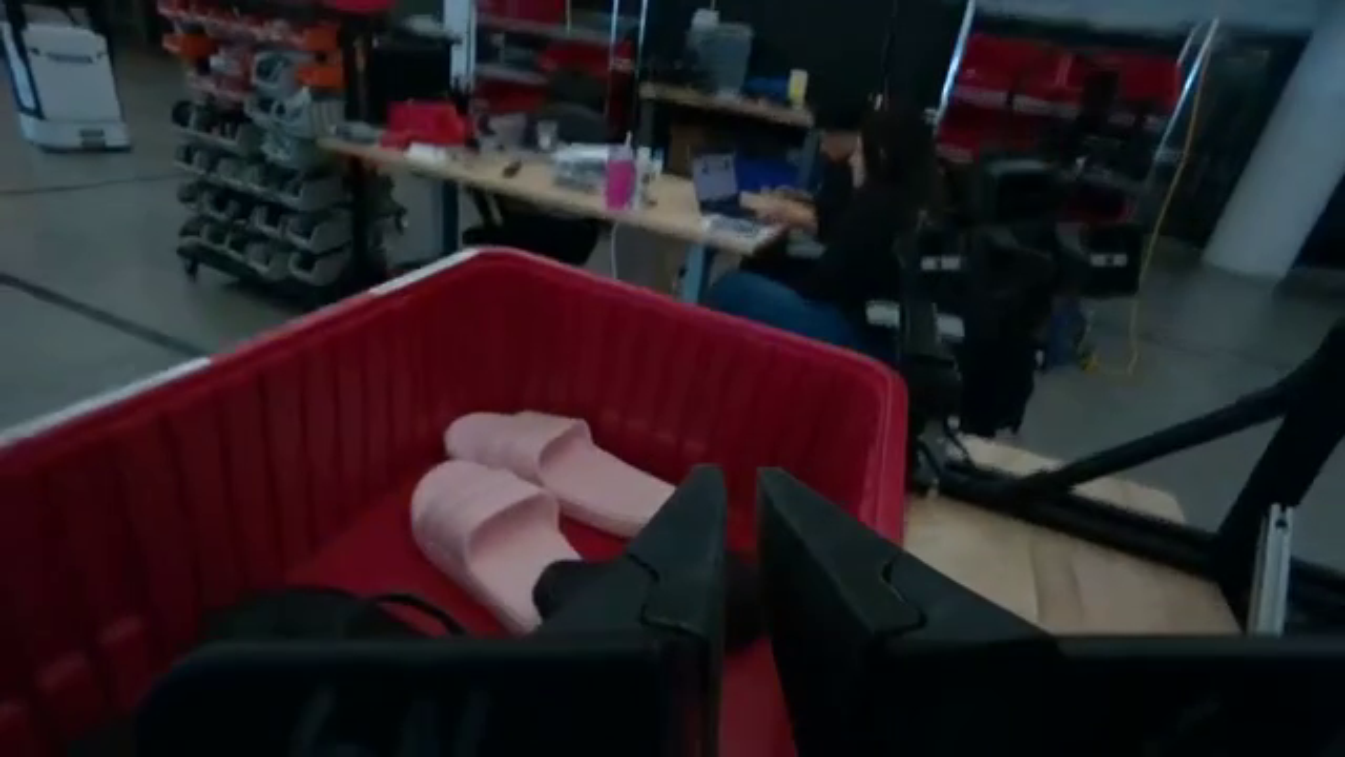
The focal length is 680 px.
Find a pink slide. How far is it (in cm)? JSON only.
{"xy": [484, 516], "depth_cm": 54.9}
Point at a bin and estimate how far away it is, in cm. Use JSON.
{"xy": [213, 490], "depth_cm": 43.1}
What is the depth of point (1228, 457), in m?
3.130
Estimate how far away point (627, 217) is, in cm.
224.0
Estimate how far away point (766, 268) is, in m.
2.252
